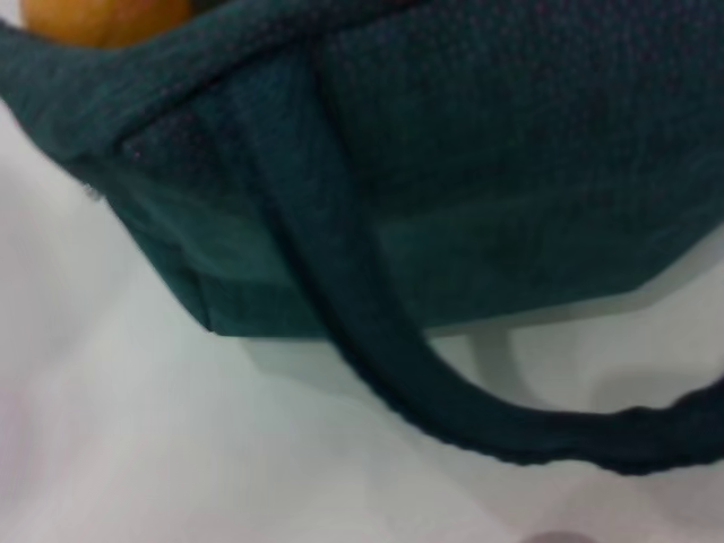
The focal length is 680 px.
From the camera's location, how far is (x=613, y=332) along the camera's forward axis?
9.86 inches

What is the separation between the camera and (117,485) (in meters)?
0.264

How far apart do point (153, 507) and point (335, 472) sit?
0.233ft

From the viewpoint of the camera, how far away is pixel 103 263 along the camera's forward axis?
30.1cm

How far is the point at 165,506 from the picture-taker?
25.9 cm

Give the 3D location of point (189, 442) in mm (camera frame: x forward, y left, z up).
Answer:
(266, 69, -65)

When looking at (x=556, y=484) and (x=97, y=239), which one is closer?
(x=556, y=484)

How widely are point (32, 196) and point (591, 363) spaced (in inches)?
10.10

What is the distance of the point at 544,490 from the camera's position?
23.8 cm

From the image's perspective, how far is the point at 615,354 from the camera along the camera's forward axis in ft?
0.812

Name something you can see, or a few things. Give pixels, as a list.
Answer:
- banana (106, 17)

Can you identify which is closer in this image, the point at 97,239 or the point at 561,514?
the point at 561,514

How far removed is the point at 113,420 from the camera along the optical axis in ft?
0.900

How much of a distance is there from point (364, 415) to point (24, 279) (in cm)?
16.4

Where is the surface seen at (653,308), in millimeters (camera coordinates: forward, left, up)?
(251, -103, -12)

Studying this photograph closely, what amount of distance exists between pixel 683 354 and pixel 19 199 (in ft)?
0.955

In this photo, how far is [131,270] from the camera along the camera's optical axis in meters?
0.298
